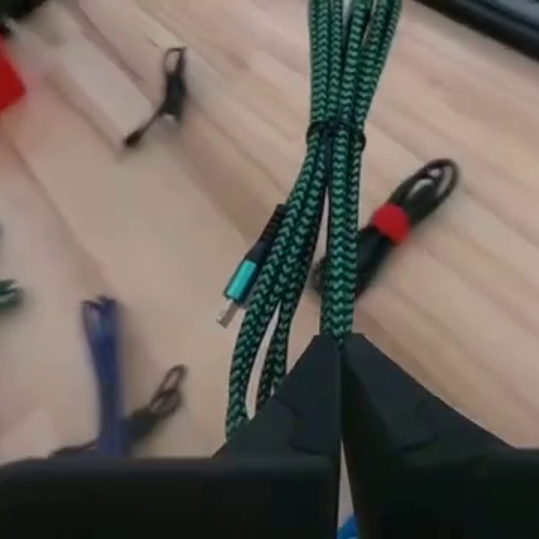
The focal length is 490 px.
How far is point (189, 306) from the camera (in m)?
0.370
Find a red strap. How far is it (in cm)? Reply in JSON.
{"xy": [390, 219], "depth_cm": 33.2}
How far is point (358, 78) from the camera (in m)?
0.128
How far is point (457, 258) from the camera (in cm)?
33.5
